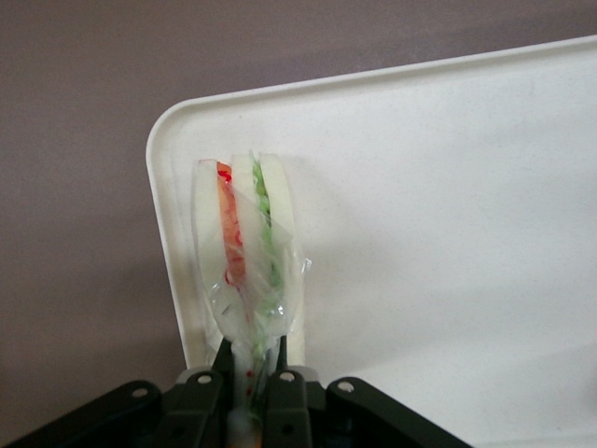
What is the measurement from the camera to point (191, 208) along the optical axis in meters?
0.209

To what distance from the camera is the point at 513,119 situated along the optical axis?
0.695ft

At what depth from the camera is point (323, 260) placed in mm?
229

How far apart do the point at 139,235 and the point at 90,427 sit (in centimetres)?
16.3

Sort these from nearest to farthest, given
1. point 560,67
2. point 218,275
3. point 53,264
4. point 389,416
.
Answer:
point 389,416 < point 218,275 < point 560,67 < point 53,264

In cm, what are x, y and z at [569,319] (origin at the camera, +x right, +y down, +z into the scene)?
(17.0, 5.8, 22.8)

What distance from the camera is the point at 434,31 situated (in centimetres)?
21.0

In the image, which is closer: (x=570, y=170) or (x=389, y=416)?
(x=389, y=416)

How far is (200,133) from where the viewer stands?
22.1cm

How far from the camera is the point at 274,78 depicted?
0.717ft

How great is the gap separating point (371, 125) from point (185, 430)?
185mm

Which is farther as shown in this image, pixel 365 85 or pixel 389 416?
pixel 365 85

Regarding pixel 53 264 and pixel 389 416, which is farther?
pixel 53 264

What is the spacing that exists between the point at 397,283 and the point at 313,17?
0.169 m

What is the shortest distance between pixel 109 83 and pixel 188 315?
0.509ft

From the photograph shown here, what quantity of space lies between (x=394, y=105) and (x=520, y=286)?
0.451 ft

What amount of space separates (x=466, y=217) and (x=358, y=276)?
76 millimetres

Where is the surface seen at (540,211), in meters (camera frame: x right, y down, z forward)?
(0.146, -0.011, 0.218)

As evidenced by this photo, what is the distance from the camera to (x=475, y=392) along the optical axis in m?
0.238

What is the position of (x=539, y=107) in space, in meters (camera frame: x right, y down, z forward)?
(0.140, -0.071, 0.210)

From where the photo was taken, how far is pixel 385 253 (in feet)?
0.745

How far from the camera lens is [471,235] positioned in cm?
22.3

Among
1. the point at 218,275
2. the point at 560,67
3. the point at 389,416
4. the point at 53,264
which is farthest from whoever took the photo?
the point at 53,264
